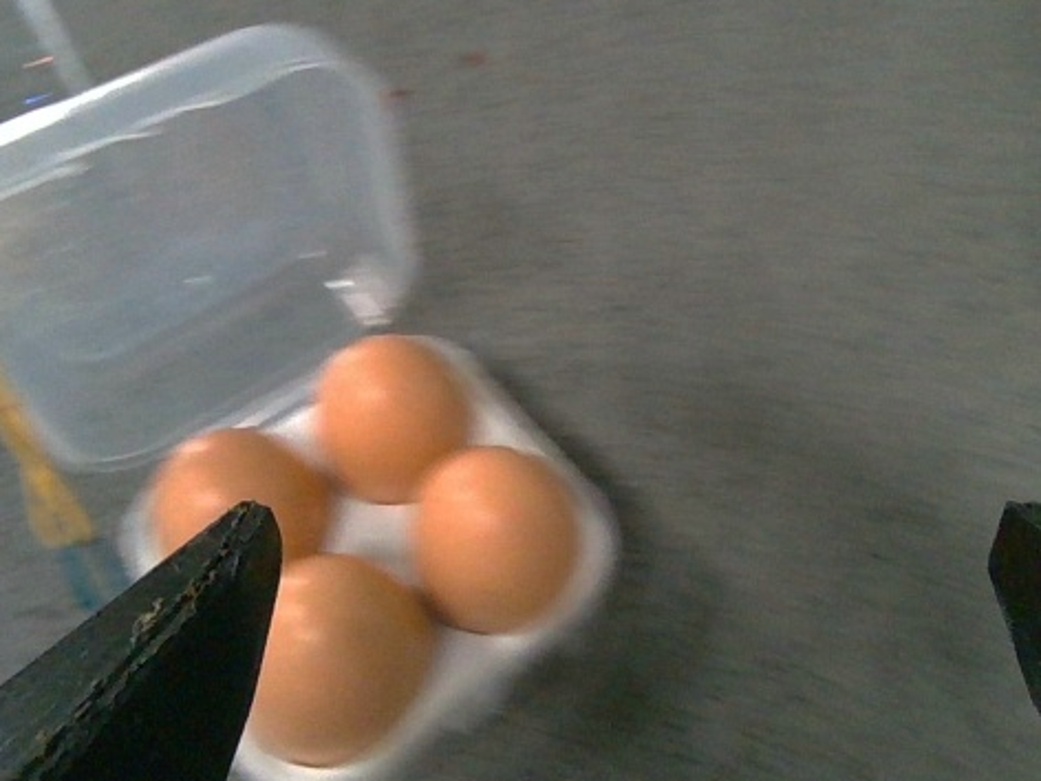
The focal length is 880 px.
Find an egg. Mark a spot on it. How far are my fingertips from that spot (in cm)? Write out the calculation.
Where the fingertips would meet: pixel (617, 528), depth ≈ 10.0 cm
Egg: pixel (495, 528), depth ≈ 19.2 cm
Forward = object depth - fingertip depth = 19.2 - 10.0 = 9.2 cm
Right of the fingertips ≈ -2.0 cm
Down from the fingertips ≈ 2.0 cm
Distance = √(forward² + right² + down²) = √(9.2² + (-2.0)² + 2.0²) = 9.6 cm
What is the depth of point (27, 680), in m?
0.070
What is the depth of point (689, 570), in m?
0.245
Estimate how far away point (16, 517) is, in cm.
26.7
